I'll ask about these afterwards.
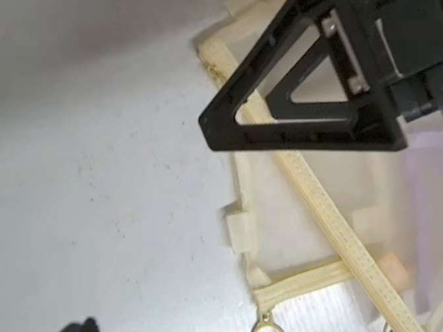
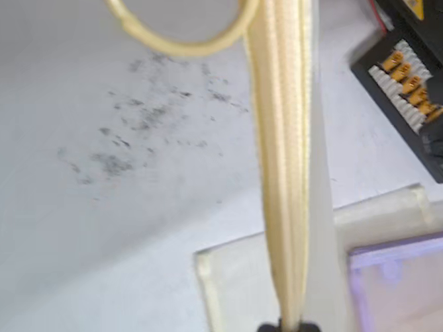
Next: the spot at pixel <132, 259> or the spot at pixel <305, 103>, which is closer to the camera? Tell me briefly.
The spot at pixel <305, 103>, by the look of it.
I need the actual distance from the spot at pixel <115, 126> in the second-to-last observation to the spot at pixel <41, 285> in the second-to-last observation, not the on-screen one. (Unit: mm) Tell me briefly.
Roughly 89mm.
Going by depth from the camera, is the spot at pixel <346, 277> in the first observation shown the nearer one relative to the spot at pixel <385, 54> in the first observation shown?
No
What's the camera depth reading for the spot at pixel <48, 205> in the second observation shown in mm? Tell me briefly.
364mm from the camera.
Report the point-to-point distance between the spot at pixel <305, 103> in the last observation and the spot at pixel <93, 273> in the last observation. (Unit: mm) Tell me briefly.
Somewhere around 319mm.
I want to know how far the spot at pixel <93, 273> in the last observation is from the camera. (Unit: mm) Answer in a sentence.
It's about 363mm away.
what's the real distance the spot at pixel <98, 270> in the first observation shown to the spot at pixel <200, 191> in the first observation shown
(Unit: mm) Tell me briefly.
Around 69mm.
